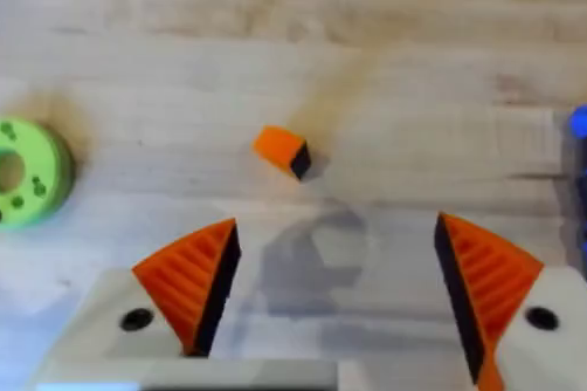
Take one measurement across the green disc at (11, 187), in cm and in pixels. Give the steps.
Actual size ≈ 8.4 cm
Edge pixels: (11, 118), (11, 226)
Size in pixels = 226 - 118 = 108 px
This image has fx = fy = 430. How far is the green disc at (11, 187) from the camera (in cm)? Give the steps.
Depth = focal length × actual size / size in pixels = 430 × 8.4 / 108 = 33.4 cm
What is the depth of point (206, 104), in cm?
35.3
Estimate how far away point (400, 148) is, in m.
0.349
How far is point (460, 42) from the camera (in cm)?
35.8
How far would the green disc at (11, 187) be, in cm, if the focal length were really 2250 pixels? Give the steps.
Depth = focal length × actual size / size in pixels = 2250 × 8.4 / 108 = 175.0 cm
